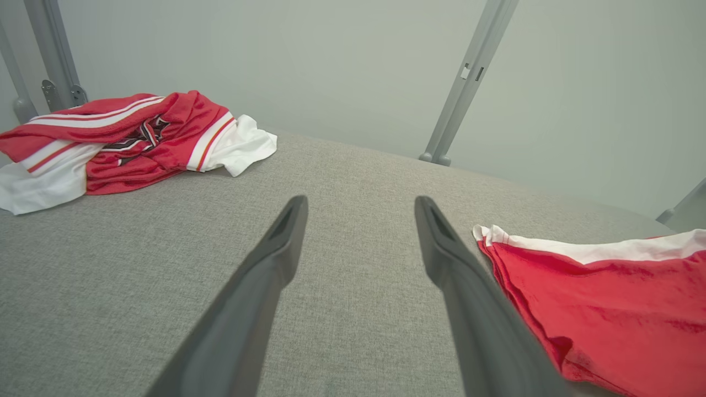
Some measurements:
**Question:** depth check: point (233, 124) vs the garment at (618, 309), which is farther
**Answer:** point (233, 124)

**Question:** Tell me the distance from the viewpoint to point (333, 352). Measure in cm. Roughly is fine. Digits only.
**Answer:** 18

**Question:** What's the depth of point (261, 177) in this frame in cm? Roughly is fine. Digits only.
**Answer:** 30

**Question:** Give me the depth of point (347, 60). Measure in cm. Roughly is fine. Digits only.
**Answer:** 63

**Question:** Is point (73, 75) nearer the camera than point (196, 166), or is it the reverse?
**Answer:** point (196, 166)

